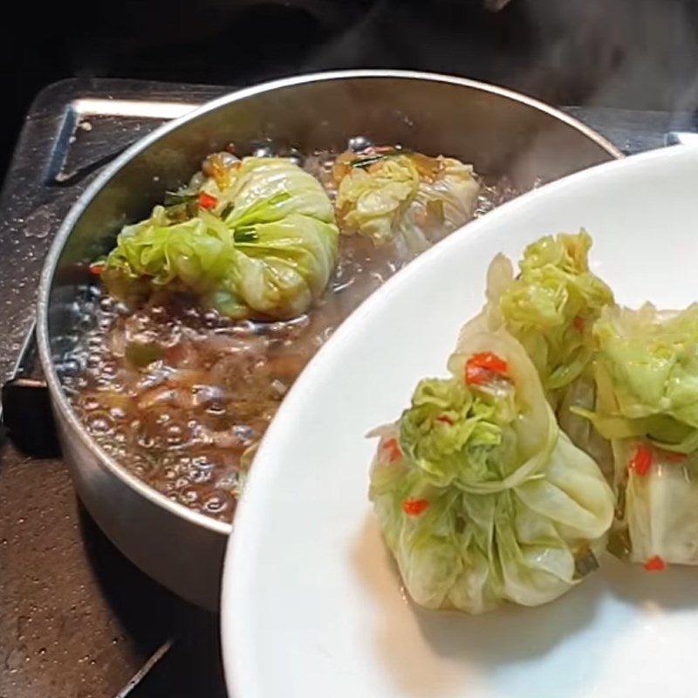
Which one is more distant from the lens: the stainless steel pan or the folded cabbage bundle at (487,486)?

the stainless steel pan

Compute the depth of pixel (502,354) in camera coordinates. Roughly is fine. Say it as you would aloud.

forty-six centimetres

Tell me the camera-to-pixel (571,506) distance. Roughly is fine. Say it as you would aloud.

forty-six centimetres

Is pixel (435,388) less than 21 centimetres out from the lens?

no

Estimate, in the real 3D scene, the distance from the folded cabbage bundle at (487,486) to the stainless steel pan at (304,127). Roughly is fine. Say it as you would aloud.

thirty-four centimetres

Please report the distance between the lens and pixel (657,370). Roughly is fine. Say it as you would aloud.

forty-seven centimetres

